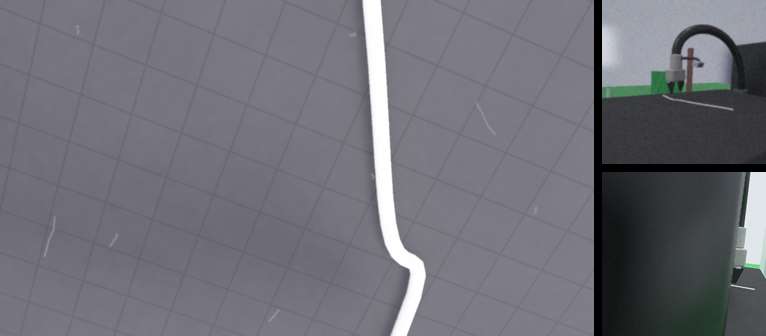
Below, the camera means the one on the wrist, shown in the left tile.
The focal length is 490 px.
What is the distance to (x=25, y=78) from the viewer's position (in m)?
0.158

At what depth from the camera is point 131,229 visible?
0.577ft

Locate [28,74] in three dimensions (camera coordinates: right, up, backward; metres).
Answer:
(-0.087, 0.030, -0.158)

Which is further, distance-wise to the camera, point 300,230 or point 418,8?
point 300,230

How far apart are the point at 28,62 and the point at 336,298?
0.133 m

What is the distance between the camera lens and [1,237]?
0.583ft

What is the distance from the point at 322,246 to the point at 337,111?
5.0 cm

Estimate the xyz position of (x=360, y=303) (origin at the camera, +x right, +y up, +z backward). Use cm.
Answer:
(2.4, -5.1, -18.4)

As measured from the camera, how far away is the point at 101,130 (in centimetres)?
16.4

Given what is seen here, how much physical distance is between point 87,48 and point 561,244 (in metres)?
0.174

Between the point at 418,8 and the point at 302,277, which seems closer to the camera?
the point at 418,8

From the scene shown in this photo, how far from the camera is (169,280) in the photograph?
182 mm

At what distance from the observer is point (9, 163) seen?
0.168 metres

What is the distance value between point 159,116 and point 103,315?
0.083 metres

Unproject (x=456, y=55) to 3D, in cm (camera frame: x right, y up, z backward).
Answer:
(5.0, 3.5, -15.3)

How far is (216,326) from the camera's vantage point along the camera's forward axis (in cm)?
18.9

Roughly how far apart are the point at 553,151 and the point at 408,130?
0.049 metres

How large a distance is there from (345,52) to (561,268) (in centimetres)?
11.1

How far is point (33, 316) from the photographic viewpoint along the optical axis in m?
0.189

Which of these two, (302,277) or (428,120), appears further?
(302,277)

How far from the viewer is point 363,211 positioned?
0.563ft
